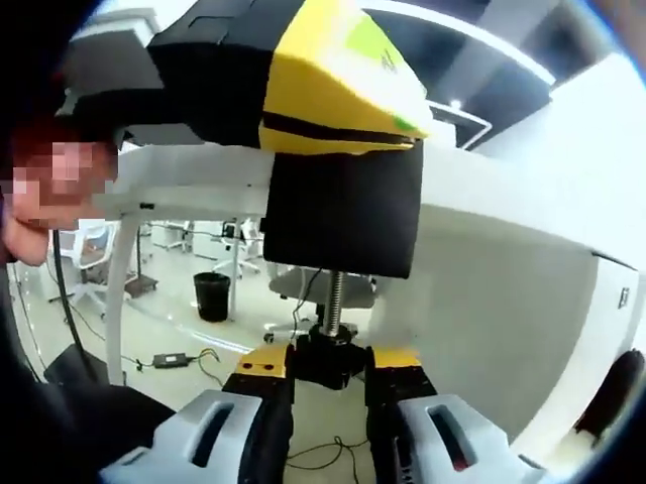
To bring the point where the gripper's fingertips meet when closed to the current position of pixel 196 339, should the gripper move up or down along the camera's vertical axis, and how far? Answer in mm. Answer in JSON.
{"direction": "down", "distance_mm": 461}

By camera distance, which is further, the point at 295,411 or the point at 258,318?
the point at 258,318

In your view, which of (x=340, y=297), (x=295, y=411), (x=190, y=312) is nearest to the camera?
(x=340, y=297)

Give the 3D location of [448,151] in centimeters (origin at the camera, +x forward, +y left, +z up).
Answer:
(6.3, -4.1, 3.2)

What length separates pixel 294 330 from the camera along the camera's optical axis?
1.194m

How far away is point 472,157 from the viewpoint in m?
0.062

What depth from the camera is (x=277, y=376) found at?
2.74 inches

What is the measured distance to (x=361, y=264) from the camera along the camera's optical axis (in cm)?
6.5

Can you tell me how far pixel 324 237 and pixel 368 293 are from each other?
901mm

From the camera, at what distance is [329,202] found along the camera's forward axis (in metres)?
0.064

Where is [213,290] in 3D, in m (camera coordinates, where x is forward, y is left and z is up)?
(1.115, 0.710, -0.289)

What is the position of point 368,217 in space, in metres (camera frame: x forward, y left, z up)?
(0.064, -0.011, 0.008)

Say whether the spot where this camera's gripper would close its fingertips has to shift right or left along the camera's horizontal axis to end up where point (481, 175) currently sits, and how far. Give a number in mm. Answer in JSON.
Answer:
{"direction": "right", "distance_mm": 44}

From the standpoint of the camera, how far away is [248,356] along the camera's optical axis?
0.081m

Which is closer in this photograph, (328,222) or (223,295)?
(328,222)

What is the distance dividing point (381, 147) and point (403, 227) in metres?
0.025

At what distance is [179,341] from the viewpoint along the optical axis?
0.813 meters

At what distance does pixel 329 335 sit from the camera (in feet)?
0.300

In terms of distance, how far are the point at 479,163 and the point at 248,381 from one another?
119 millimetres

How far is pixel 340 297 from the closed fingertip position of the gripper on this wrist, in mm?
49

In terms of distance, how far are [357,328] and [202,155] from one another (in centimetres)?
139.7

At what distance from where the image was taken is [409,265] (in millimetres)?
65

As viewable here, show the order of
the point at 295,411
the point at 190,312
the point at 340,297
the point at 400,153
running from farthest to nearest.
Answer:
the point at 190,312
the point at 295,411
the point at 340,297
the point at 400,153

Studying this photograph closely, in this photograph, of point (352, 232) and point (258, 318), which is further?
point (258, 318)

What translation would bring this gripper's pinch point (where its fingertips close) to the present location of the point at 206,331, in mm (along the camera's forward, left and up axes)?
(864, 730, -452)

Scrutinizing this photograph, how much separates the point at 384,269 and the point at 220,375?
3.213ft

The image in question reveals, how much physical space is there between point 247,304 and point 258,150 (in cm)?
162.8
